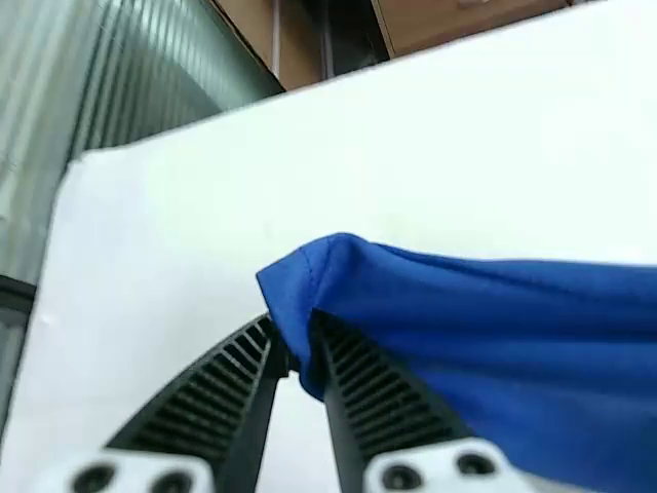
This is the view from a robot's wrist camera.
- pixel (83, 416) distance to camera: 17.5 in
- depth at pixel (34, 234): 23.9 in
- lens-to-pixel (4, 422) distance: 19.5 in
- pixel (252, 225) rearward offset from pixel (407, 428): 14.8 in
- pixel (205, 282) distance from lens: 17.9 in
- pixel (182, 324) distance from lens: 17.5 in
